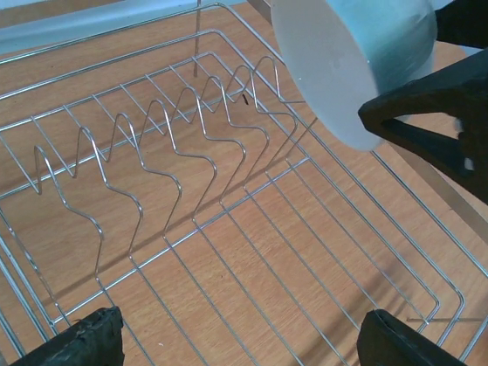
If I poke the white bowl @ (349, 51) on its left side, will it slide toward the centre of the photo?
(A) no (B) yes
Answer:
A
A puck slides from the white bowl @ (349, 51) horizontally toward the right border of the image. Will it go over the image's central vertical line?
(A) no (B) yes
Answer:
A
